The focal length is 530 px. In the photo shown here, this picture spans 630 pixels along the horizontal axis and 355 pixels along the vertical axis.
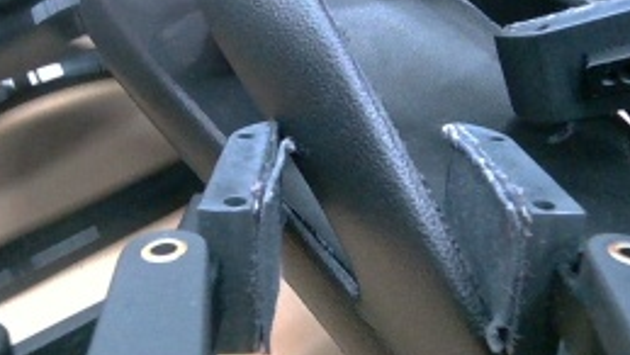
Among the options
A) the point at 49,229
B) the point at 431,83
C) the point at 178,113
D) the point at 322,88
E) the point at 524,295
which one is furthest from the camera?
the point at 49,229

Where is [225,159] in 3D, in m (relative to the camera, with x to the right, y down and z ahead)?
(-0.015, -0.003, 0.086)

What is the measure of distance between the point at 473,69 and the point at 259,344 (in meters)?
0.111

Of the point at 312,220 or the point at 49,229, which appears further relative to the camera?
the point at 49,229

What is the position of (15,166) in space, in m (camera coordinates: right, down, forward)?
(-0.182, -0.007, 0.320)

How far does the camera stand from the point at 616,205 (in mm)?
141

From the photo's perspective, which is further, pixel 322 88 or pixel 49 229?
pixel 49 229

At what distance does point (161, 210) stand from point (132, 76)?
5.45 inches

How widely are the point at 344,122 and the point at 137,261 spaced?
0.044 m

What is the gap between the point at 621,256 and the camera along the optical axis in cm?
6.4

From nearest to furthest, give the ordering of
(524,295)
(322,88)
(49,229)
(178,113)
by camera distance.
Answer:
(524,295) < (322,88) < (178,113) < (49,229)

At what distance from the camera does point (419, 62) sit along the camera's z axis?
0.508 ft

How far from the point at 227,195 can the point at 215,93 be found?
0.218ft

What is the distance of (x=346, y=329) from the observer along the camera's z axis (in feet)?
0.334

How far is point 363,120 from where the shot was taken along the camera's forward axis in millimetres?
92

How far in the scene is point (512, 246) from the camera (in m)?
0.071

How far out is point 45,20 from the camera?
0.643 feet

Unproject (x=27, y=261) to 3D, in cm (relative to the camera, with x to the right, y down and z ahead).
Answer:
(-12.8, 3.7, 23.8)

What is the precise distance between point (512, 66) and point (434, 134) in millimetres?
34

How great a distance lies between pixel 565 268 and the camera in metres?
0.069

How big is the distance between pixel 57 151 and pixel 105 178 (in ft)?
0.174

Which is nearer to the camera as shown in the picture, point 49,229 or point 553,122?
point 553,122

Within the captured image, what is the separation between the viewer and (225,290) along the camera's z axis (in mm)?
72
